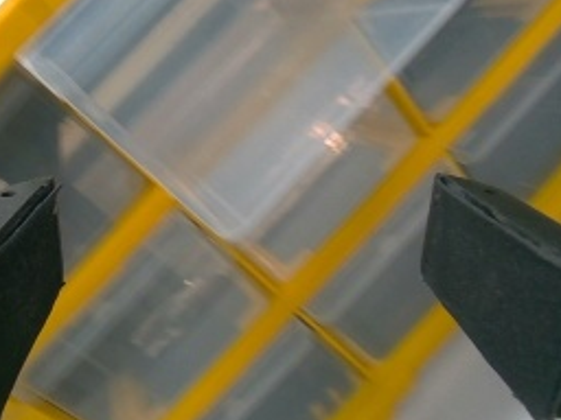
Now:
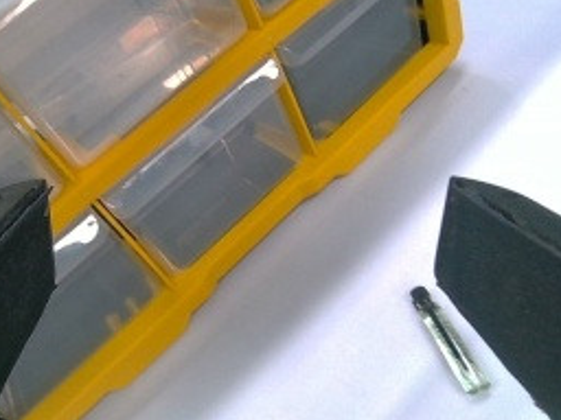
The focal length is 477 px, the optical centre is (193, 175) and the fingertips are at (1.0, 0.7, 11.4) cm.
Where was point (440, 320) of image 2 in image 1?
out of view
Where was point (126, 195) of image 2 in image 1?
[323, 301]
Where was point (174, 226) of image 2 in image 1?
[368, 321]
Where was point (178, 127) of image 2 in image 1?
[364, 236]
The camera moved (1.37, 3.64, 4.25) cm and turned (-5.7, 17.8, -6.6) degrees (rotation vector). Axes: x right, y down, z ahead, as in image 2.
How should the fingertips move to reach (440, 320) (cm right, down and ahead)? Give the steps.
Same point in image 1: out of view, so can't triangulate
Depth ~ 22.3 cm
Right of the camera = (x - centre x) * depth / focal length = (440 - 193) * 22.3 / 477 = 11.5 cm
Down from the camera = (y - centre y) * depth / focal length = (320 - 175) * 22.3 / 477 = 6.8 cm
Offset = (right, down, depth) - fingertips = (11.5, 6.8, 22.3) - (1.0, 0.7, 11.4) = (10.5, 6.1, 10.9) cm
If I closed now, would that point be between the fingertips? no
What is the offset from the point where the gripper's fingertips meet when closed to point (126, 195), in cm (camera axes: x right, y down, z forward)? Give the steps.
Same point in image 1: (323, 301)
Lens distortion: small
With the camera's turn undone = (323, 301) rotated by (5.7, -17.8, 6.6) degrees = (159, 253)
Shift in y = 253 - 195 = 58 px
Pixels from centre = 253 - 175 = 78 px
Depth = (focal length * move down - pixels from centre * move ahead) / shift = (477 * 3.64 - 78 * 4.25) / 58 = (1736.28 - 331.5) / 58 = 1404.78 / 58 = 24.2 cm
Right of the camera = (x - centre x) * depth / focal length = (126 - 193) * 24.2 / 477 = -3.4 cm
Down from the camera = (y - centre y) * depth / focal length = (195 - 175) * 24.2 / 477 = 1.0 cm
Offset = (right, down, depth) - fingertips = (-3.4, 1.0, 24.2) - (1.0, 0.7, 11.4) = (-4.4, 0.3, 12.8) cm
If I closed now, would that point be between the fingertips? no
